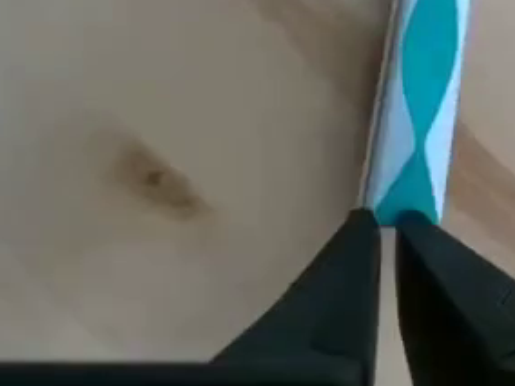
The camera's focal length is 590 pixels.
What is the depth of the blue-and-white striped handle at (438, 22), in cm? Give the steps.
Real span ~ 1.4 cm
Edge pixels: (391, 16), (467, 27)
Span in pixels = sqrt((467 - 391)**2 + (27 - 16)**2) = 77 px
Depth = focal length * real span / span in pixels = 590 * 1.4 / 77 = 10.7 cm
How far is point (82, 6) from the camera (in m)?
0.101
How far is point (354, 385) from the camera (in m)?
0.035
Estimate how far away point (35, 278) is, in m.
0.104
